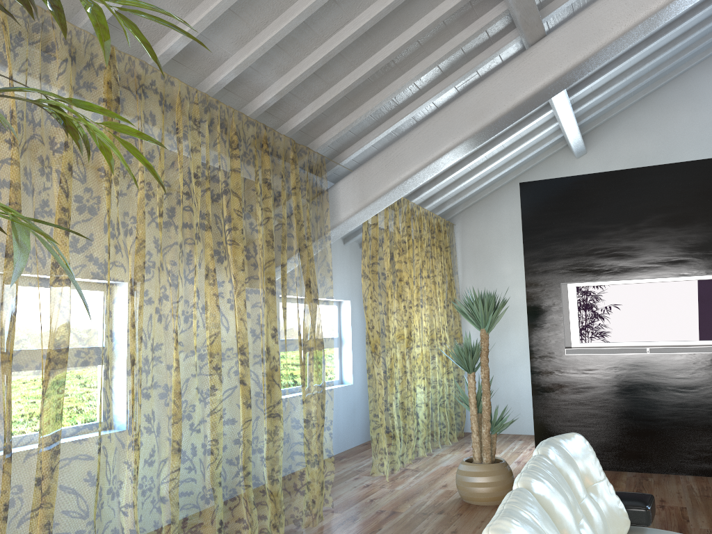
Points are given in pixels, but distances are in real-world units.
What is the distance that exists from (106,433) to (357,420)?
2694mm

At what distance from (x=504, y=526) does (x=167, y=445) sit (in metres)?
5.66

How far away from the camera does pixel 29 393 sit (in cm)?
688

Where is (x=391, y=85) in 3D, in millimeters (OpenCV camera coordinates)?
(252, -1306, 4430)

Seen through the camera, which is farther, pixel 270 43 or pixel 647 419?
pixel 647 419

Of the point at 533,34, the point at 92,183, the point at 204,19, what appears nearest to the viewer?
the point at 204,19

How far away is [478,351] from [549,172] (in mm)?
3632

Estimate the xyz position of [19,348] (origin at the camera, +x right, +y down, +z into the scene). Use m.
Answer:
(-3.81, 0.92, 6.97)

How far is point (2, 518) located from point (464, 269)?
26.2ft

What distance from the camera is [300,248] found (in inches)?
530

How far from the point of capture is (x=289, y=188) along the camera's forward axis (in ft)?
29.8

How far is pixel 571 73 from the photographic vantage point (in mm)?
4222

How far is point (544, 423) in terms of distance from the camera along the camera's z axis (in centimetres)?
554

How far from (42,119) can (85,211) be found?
258 centimetres

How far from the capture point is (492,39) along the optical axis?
4518 mm

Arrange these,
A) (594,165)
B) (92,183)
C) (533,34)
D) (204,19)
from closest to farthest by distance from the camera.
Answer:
(204,19), (533,34), (594,165), (92,183)

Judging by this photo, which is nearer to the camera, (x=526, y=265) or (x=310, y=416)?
(x=526, y=265)

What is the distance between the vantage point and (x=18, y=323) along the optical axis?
23.0 feet

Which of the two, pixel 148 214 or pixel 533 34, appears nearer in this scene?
pixel 533 34

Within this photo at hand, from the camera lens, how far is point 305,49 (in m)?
3.67

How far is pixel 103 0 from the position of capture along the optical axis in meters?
1.00

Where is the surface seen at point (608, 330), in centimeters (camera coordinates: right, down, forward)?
(219, 55, 534)

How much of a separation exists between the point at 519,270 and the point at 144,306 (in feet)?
14.9
